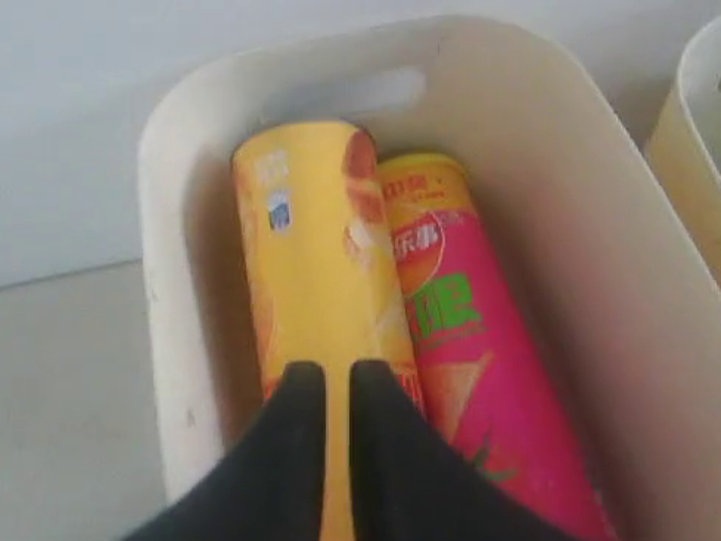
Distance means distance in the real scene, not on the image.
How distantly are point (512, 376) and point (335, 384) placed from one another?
0.681ft

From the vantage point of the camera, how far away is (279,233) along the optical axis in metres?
0.302

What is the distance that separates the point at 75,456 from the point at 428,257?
208 millimetres

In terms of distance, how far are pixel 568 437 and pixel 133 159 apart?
9.05 inches

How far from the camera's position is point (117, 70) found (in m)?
0.293

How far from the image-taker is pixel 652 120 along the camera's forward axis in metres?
0.395

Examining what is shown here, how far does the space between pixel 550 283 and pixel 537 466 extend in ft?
0.288

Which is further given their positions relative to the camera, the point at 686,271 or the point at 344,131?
the point at 344,131

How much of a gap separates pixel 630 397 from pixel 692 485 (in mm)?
40

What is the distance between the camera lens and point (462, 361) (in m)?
0.305

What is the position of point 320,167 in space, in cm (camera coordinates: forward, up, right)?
(30.9, 4.4, -1.7)

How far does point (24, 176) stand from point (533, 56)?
0.236m

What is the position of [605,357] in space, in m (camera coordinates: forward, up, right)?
(0.294, -0.034, 0.097)

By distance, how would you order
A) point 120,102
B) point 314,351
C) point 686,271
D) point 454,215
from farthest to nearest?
point 454,215, point 120,102, point 314,351, point 686,271

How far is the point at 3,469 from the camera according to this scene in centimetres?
37.2

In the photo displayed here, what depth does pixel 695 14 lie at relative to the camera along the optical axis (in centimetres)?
33.0

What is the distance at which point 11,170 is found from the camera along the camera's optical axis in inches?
13.12

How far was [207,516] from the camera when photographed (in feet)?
0.228

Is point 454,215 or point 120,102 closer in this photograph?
point 120,102

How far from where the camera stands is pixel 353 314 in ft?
0.952

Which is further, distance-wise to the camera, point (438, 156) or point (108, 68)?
point (438, 156)

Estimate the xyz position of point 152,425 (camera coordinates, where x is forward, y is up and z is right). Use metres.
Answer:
(0.380, -0.081, -0.109)

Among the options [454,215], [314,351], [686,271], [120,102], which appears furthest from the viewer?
[454,215]
